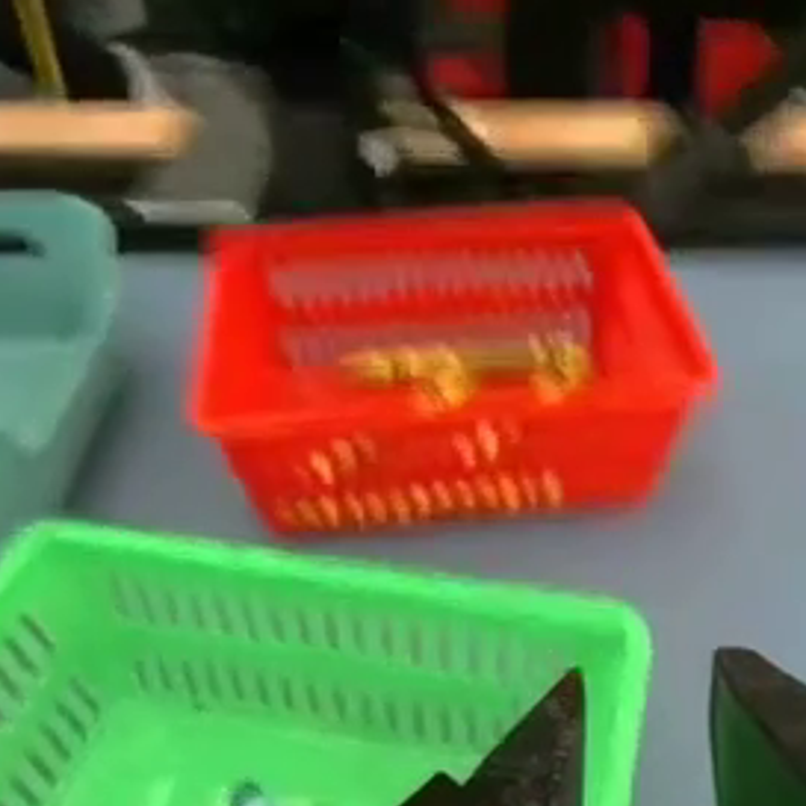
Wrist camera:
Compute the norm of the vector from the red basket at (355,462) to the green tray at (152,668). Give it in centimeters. My estimate is 8.0cm.
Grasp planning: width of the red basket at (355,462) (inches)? I'd put it at 6.1in.
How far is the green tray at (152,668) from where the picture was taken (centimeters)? 25.1cm or so.
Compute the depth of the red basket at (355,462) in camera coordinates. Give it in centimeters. It's about 28.0cm away.
